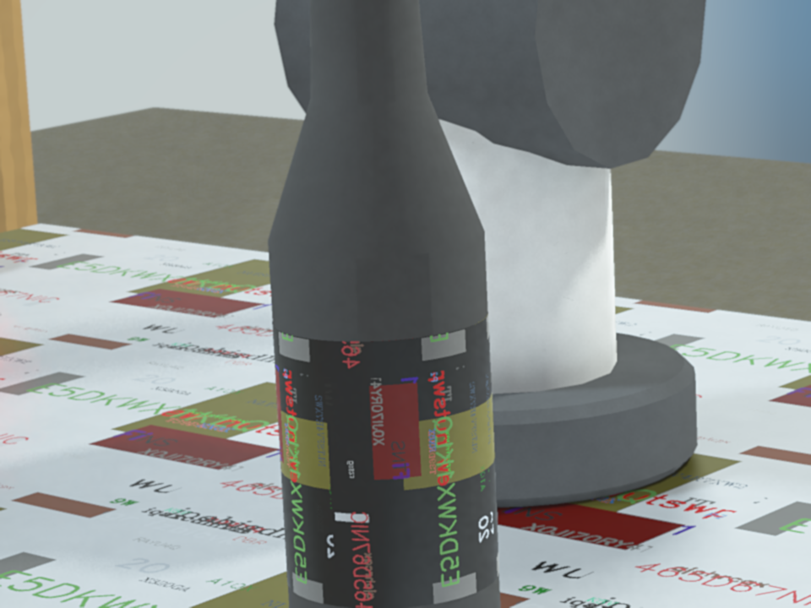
<question>Give me the depth of the surface at 530,473. Answer in a sentence.</question>
<answer>Judging by eye, the surface at 530,473 is 102.4 cm from the camera.</answer>
<question>Does the surface at 441,326 lie beyond 200 cm of the camera?</question>
<answer>no</answer>
<question>From where this photo was taken, how far away is the surface at 210,503? Answer in a sentence.</question>
<answer>The depth of the surface at 210,503 is 105.3 cm.</answer>
<question>distance from the surface at 530,473 to the surface at 723,230? Answer in a sentence.</question>
<answer>The distance from the surface at 530,473 to the surface at 723,230 is 465.8 cm.</answer>
<question>I need the actual distance from the surface at 237,331 to the surface at 657,90, not the on-screen one. Answer in a sentence.</question>
<answer>The segment joining the surface at 237,331 and the surface at 657,90 has a length of 34.1 cm.</answer>
